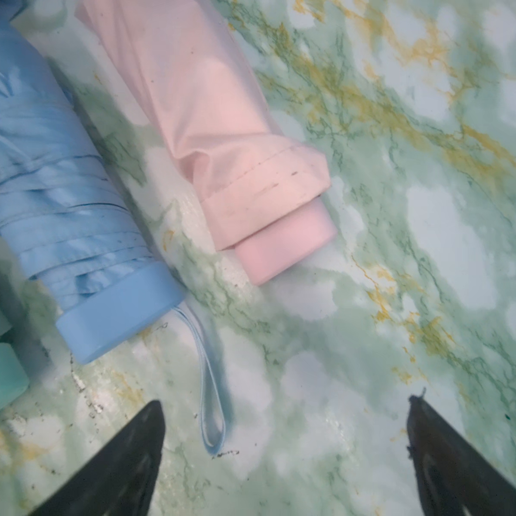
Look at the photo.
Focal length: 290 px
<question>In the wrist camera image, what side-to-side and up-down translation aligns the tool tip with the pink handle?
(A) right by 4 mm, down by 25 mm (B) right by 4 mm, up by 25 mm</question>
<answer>B</answer>
